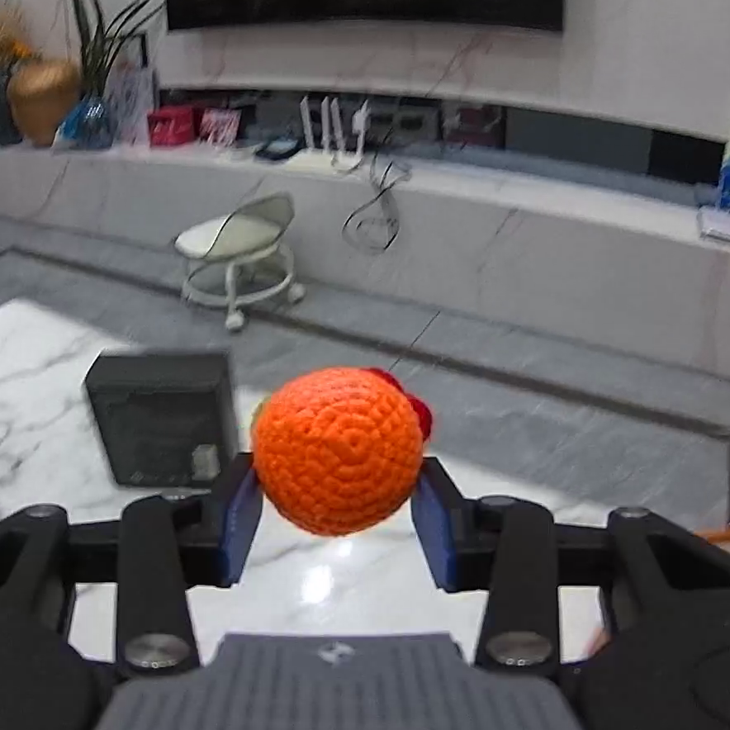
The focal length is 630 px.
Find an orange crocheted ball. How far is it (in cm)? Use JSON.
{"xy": [338, 451], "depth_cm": 11.8}
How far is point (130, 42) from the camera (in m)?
2.041
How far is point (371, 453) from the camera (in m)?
0.118
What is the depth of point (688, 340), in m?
1.260
